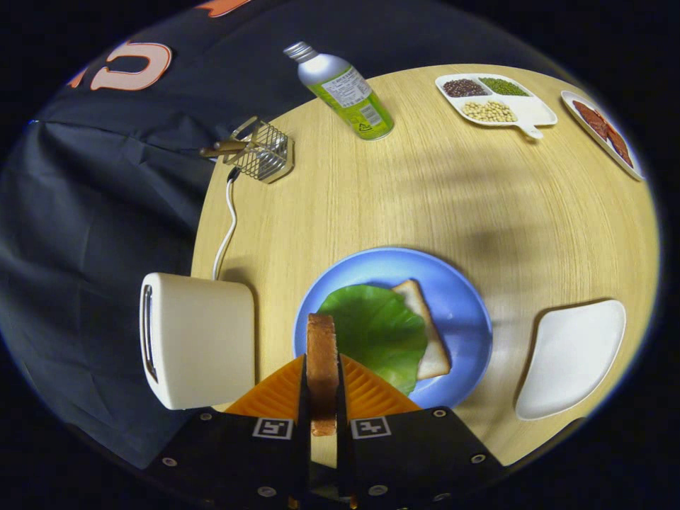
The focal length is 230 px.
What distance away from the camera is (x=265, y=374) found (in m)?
0.302

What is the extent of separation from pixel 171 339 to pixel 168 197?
0.783 metres

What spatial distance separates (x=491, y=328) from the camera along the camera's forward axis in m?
0.150

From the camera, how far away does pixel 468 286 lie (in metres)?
0.168

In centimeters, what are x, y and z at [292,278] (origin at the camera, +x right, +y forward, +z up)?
(-6.6, 31.6, -3.7)

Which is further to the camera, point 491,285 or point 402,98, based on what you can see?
point 402,98

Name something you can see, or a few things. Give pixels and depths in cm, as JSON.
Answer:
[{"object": "toast slice", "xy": [322, 354], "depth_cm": 10.9}]

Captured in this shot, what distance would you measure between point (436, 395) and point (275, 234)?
1.093 ft

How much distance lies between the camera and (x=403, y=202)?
25.6cm

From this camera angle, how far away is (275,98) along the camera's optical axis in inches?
18.72

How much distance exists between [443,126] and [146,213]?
944 millimetres

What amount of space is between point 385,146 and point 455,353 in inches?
11.75

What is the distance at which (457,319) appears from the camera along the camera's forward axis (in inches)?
7.32

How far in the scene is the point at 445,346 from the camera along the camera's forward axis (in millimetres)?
186

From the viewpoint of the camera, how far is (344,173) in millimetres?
314

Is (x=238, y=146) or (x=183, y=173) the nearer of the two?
(x=238, y=146)

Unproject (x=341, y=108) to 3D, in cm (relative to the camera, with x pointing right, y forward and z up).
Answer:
(0.5, 23.0, 20.5)
